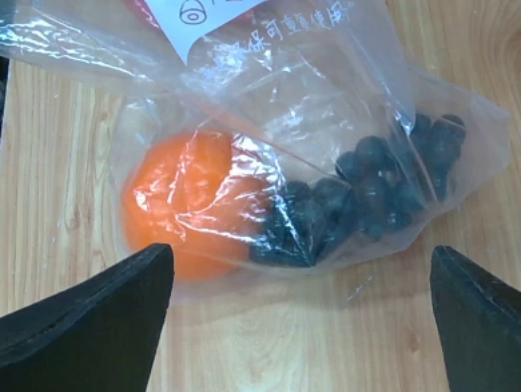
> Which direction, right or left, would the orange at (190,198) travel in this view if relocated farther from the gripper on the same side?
left
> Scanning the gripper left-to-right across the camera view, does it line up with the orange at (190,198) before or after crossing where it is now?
before
